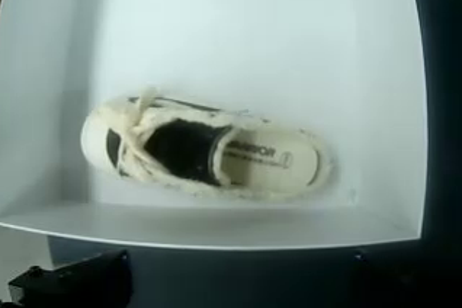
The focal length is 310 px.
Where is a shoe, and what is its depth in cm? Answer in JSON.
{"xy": [148, 138], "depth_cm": 27.8}
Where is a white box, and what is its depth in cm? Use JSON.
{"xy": [268, 7], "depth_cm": 34.4}
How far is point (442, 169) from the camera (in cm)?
34.4
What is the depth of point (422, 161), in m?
0.206
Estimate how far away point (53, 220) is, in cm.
24.5
